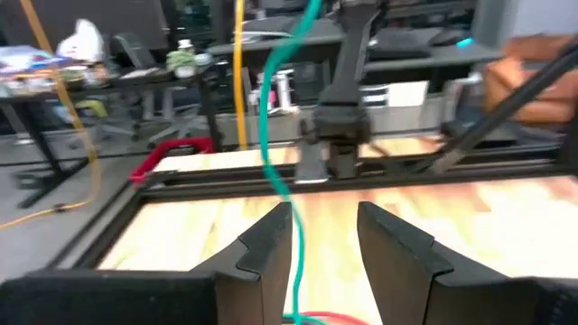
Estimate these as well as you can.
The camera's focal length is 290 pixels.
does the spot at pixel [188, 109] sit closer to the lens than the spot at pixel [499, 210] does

no

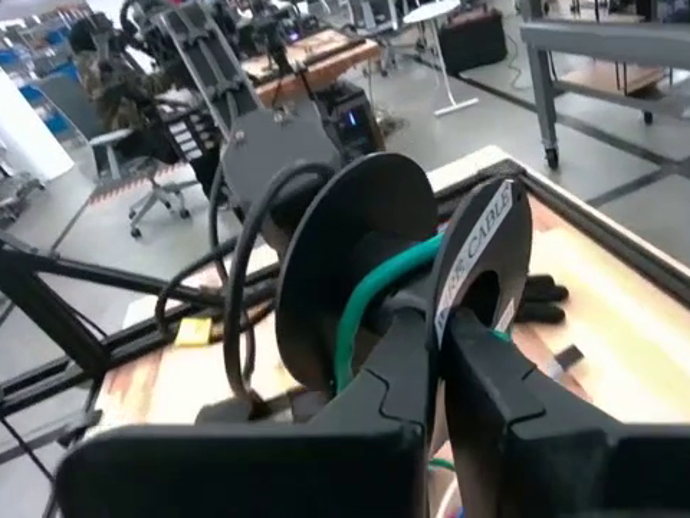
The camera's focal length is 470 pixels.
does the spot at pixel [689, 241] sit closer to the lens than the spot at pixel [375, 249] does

no

